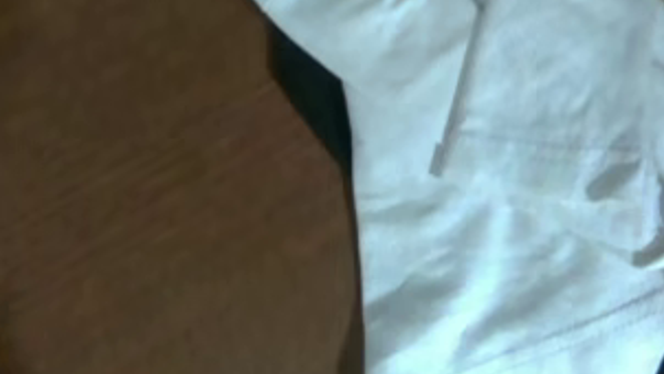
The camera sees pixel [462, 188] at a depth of 27 cm.
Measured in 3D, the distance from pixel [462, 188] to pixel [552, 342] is 6 cm.
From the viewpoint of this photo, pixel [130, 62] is 29 cm away.
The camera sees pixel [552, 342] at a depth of 27 cm.
